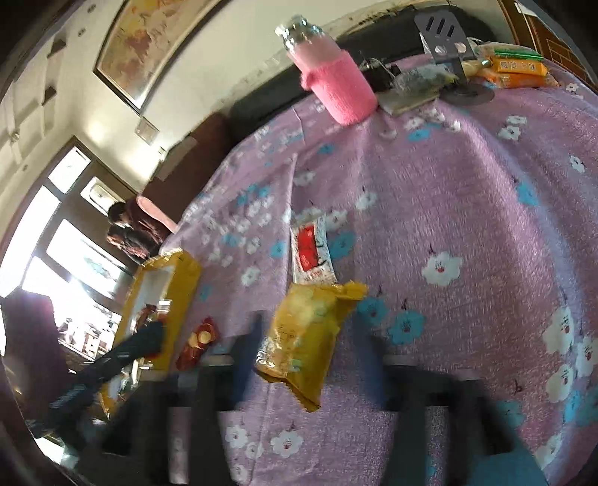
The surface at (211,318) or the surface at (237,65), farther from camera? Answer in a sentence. Measured from the camera, the farther of the surface at (211,318) and the surface at (237,65) is the surface at (237,65).
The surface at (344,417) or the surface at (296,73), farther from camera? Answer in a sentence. Measured from the camera, the farther of the surface at (344,417) and the surface at (296,73) is the surface at (296,73).
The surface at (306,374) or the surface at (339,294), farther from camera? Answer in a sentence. Measured from the camera, the farther of the surface at (306,374) and the surface at (339,294) is the surface at (339,294).
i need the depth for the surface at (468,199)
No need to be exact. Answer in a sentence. The picture puts the surface at (468,199) at a depth of 13 centimeters.
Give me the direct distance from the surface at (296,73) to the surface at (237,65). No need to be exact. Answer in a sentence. The surface at (296,73) and the surface at (237,65) are 54 centimeters apart.
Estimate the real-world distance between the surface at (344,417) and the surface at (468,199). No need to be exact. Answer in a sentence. A string stretched from the surface at (344,417) to the surface at (468,199) would measure 17 centimeters.
